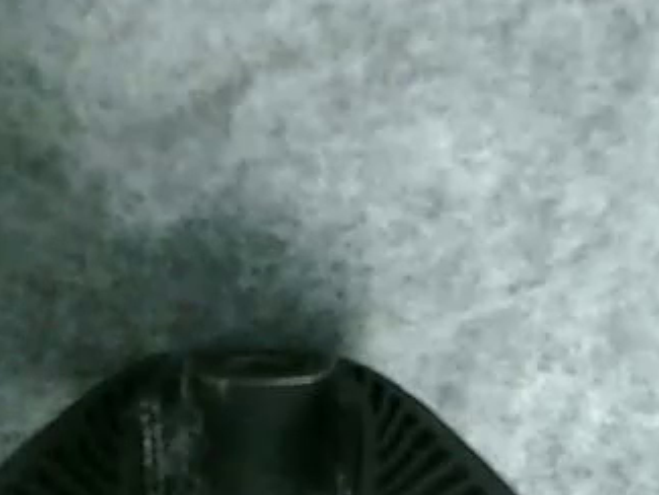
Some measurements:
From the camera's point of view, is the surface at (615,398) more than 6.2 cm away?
Yes
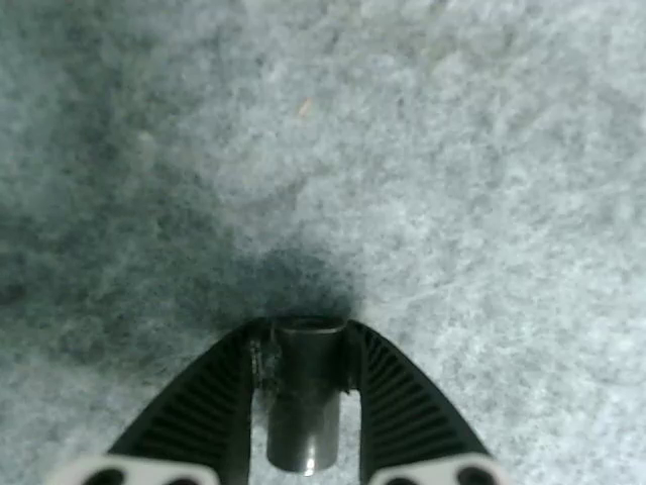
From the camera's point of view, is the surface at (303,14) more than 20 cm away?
No
